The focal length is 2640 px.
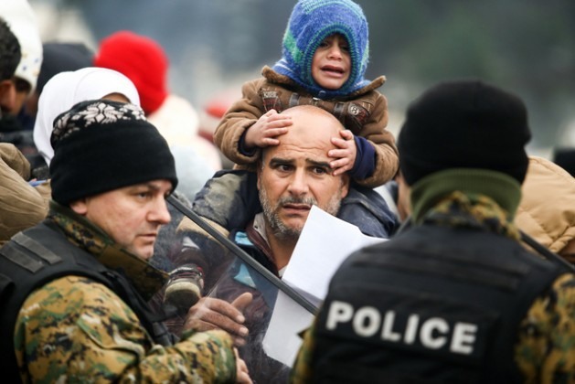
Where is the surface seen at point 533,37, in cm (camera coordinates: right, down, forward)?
(257, -161, 2759)

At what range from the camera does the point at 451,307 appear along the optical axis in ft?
23.1

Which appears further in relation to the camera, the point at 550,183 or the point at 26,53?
the point at 26,53

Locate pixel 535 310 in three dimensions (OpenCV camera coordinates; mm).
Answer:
(650, 311, 6930)

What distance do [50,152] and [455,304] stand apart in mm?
4895

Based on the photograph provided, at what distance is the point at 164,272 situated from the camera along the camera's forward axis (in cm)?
905

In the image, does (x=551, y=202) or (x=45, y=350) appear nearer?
(x=45, y=350)

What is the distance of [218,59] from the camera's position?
24.7 meters

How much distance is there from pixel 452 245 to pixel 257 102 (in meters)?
4.64

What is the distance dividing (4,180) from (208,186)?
134cm

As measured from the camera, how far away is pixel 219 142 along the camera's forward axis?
462 inches

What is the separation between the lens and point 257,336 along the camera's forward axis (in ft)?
32.7

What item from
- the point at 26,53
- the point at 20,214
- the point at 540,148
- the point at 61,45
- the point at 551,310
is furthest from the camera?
the point at 540,148

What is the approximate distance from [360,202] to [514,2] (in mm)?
16568

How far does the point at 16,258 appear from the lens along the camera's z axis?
853 cm

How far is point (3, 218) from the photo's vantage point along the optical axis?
10.2m

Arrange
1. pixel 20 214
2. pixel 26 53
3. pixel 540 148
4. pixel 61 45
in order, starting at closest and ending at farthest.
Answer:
1. pixel 20 214
2. pixel 26 53
3. pixel 61 45
4. pixel 540 148

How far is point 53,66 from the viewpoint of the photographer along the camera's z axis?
52.5 ft

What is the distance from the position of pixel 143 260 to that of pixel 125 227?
125mm

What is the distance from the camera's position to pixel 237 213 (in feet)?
37.2

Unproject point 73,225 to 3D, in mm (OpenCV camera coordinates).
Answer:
(-709, 111, 8758)

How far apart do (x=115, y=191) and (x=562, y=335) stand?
2.42 meters

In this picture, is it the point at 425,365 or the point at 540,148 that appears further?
the point at 540,148
